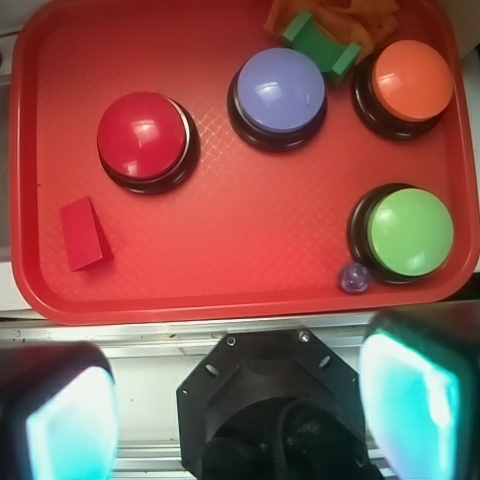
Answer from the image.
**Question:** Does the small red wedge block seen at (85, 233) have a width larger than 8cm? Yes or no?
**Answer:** No

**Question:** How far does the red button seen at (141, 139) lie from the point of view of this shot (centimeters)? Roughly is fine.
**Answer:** 25cm

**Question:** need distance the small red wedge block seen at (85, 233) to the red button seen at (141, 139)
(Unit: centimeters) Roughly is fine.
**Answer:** 9cm

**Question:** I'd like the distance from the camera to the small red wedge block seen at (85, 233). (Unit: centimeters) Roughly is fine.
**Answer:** 27cm

